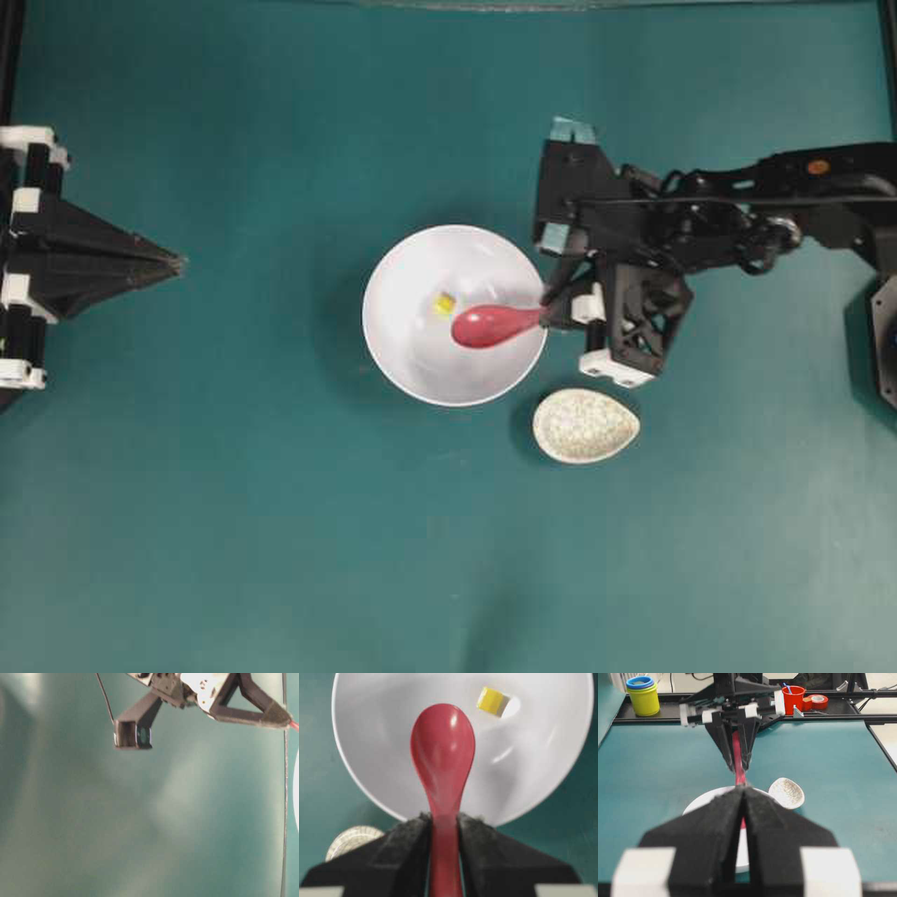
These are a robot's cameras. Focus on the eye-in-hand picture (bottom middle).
Let's figure out how wide the block at (491, 701) is. Answer in cm.
Answer:
About 1.6 cm, judging by the image.
What's the straight distance from the block at (491, 701) over to the spoon at (441, 753)? Answer in cm.
Answer:
Looks like 9.7 cm.
